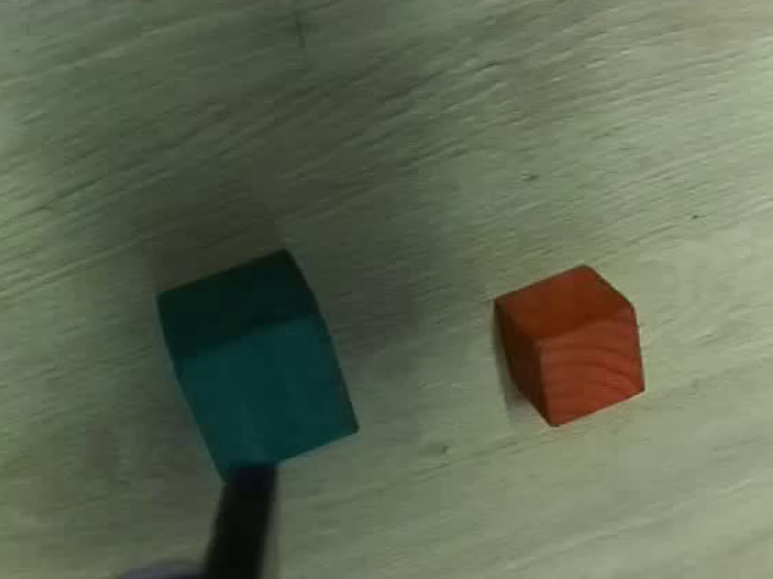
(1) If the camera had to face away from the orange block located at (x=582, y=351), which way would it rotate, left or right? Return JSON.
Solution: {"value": "left"}
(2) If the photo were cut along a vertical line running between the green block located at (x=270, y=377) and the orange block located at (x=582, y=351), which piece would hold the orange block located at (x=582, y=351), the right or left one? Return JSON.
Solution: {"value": "right"}
